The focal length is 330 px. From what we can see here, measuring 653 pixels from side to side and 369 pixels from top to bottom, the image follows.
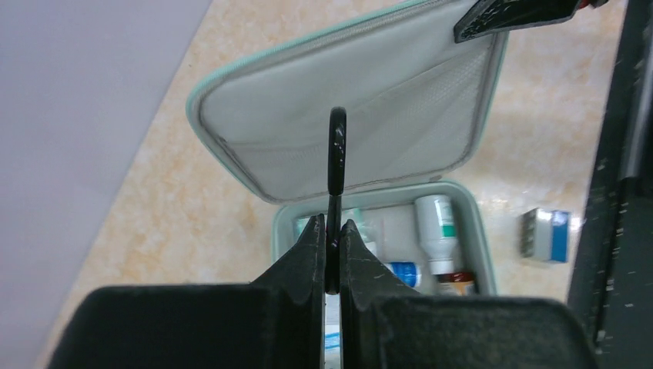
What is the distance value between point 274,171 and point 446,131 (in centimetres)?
17.8

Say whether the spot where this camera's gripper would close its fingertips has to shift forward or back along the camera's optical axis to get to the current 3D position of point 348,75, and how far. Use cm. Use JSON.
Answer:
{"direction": "forward", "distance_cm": 10.5}

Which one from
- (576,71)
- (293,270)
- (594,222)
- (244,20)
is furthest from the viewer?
(244,20)

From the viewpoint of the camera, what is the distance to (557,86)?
48.7cm

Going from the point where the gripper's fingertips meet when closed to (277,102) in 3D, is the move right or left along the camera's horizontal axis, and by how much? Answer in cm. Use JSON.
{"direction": "left", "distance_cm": 4.3}

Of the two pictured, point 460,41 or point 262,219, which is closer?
point 460,41

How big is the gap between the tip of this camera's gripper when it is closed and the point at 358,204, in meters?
0.325

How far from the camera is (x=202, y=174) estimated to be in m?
0.558

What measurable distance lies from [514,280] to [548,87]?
290 millimetres

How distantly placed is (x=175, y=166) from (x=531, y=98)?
0.581 metres

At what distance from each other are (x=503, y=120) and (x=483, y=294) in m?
0.260

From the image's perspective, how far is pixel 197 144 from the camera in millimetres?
576

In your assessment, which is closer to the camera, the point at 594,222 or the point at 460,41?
the point at 460,41

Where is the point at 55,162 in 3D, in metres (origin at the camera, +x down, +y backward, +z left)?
(-0.032, -0.472, 0.397)

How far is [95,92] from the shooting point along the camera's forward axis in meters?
0.498

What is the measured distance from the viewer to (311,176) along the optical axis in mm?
367

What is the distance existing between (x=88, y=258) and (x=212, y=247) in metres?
0.228

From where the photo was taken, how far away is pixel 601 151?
0.459 meters

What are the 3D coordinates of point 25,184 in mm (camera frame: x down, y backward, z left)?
(-1, -446, 415)

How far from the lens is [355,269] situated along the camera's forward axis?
0.088m

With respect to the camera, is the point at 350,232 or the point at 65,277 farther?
the point at 65,277

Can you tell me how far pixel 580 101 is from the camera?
476 millimetres

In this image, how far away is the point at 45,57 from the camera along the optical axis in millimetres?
427

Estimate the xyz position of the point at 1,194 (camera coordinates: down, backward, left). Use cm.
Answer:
(1.2, -42.4, 42.5)

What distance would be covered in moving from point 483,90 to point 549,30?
0.339 m

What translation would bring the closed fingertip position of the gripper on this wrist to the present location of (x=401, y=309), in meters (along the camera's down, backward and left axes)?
(-0.007, 0.117, -0.007)

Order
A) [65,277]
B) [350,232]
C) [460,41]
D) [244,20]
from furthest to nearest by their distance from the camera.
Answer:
[244,20] > [65,277] > [460,41] > [350,232]
